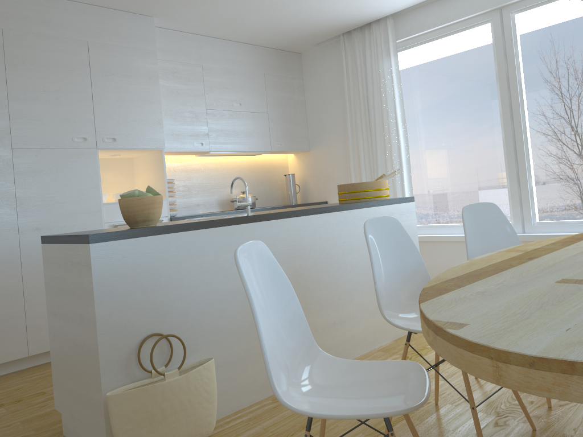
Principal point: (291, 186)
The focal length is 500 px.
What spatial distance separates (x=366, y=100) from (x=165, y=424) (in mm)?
3841

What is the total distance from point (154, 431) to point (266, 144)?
3702 millimetres

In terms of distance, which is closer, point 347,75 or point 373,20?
point 373,20

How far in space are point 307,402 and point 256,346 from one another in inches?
50.2

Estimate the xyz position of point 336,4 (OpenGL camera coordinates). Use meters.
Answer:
(0.40, 1.62, -4.50)

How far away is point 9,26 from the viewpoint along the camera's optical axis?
3.58 metres

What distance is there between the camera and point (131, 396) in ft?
6.54

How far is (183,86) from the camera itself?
4.76 m

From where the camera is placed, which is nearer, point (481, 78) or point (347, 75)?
point (481, 78)

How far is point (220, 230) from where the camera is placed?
2.50m

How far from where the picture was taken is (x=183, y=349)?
217 centimetres

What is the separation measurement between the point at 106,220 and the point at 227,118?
169 centimetres

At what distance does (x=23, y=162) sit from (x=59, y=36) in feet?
3.30

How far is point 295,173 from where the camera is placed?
19.9ft

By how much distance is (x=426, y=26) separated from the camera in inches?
185

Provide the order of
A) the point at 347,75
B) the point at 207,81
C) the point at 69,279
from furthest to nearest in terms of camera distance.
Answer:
the point at 347,75
the point at 207,81
the point at 69,279

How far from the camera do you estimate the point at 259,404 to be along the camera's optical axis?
2.54 m

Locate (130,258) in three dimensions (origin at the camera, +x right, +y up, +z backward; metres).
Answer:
(-0.69, -0.31, -2.17)

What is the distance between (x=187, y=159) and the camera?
5185 millimetres

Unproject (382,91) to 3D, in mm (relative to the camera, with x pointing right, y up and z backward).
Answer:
(907, 948, -5003)

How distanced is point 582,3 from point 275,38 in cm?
279

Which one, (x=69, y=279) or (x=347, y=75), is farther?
(x=347, y=75)

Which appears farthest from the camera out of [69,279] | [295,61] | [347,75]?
[295,61]
